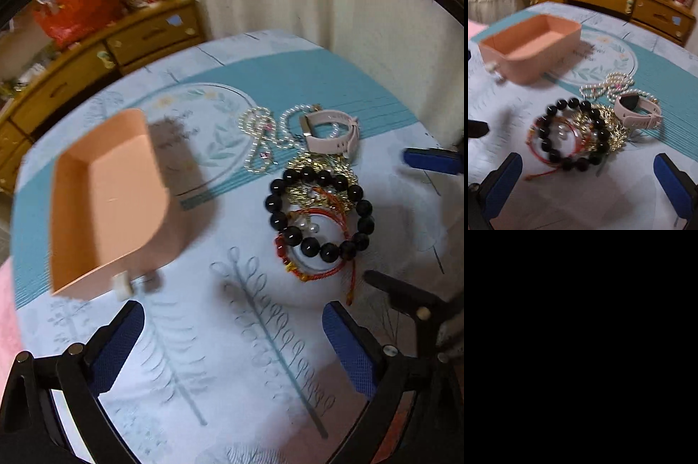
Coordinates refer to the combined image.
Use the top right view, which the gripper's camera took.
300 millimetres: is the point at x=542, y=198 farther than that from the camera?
No.

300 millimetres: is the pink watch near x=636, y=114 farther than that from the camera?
No.

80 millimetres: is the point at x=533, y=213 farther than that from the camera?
Yes.

